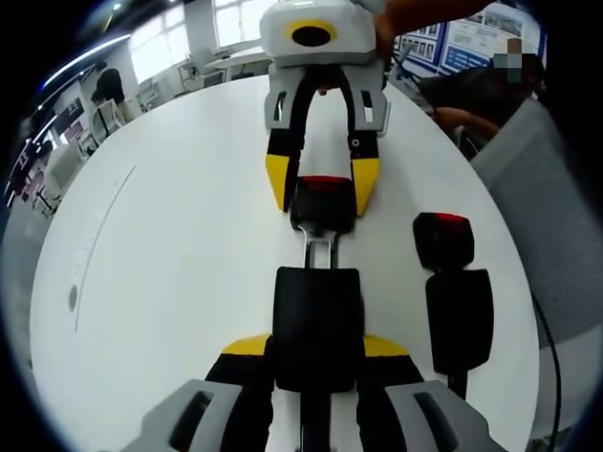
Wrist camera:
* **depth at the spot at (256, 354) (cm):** 7.9
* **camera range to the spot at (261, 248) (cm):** 15.7
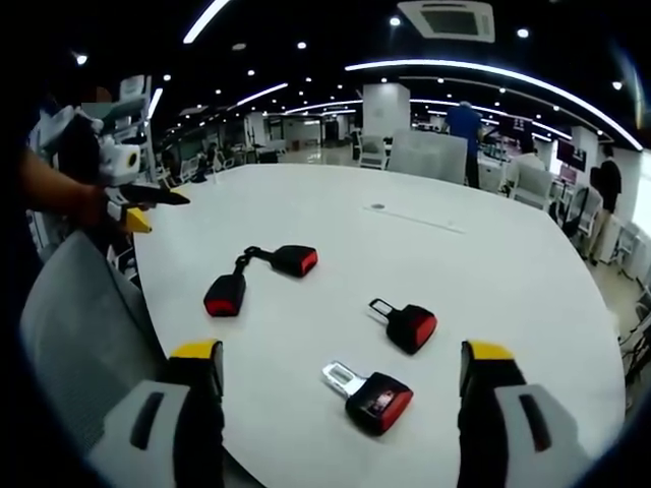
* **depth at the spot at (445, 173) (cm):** 98.6
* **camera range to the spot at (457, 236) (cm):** 44.4
